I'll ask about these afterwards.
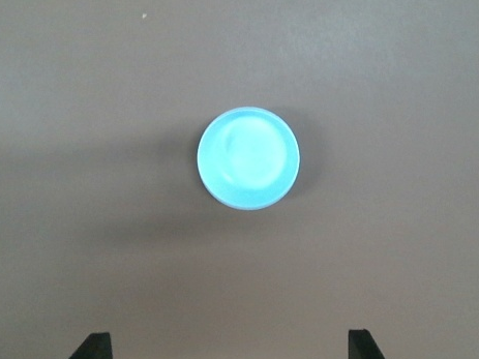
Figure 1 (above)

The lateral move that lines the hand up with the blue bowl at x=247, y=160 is 0.2 centimeters to the right.
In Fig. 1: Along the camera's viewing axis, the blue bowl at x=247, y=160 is 51.2 centimeters out.
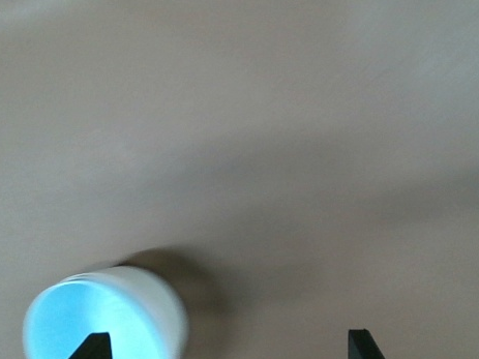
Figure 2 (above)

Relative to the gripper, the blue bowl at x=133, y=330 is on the left.
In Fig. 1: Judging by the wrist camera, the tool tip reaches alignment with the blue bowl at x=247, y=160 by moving up.
